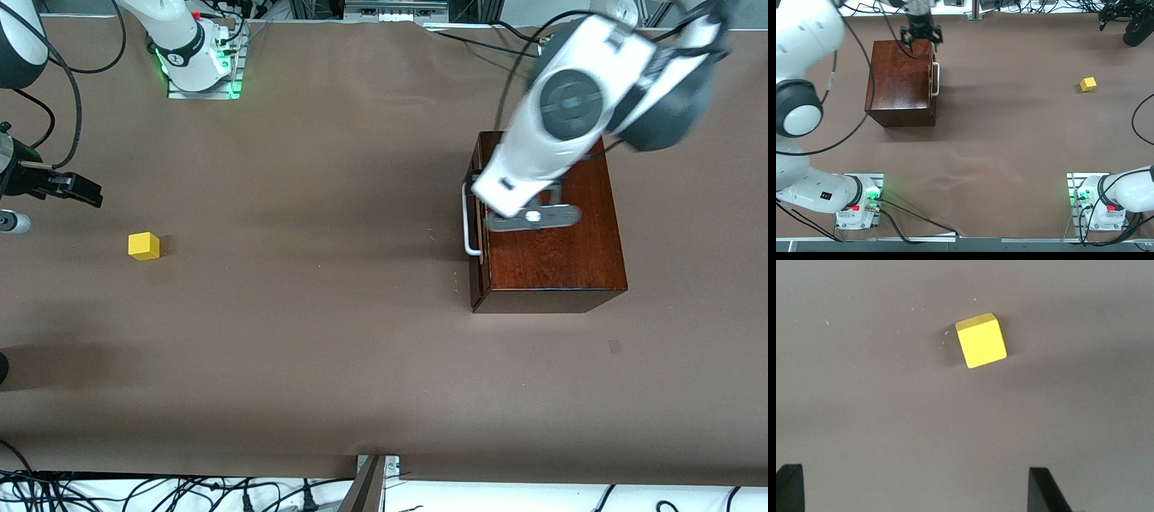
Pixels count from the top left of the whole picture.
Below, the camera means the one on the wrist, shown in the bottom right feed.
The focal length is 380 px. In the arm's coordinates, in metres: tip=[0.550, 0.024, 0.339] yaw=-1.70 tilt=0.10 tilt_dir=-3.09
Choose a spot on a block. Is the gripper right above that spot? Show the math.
Block: at (981, 341)
Where the gripper would land: (928, 327)
Offset right in the picture ≈ 0.063 m
Offset up in the picture ≈ -0.009 m
Picture right, in the arm's axes = (cos(yaw), sin(yaw)) = (cos(-1.70), sin(-1.70)) = (-0.129, -0.992)
Picture up, in the arm's axes = (-sin(yaw), cos(yaw)) = (0.992, -0.129)
Move = offset right * picture right + offset up * picture up = 0.063 * (-0.129, -0.992) + (-0.009) * (0.992, -0.129) = (-0.017, -0.061) m
Target = tip + move = (0.550, 0.024) + (-0.017, -0.061) = (0.533, -0.037) m
Length of the move = sqrt((-0.017)^2 + (-0.061)^2) = 0.063 m
Lined up (within 0.02 m)? 0.063 >= 0.02, so no
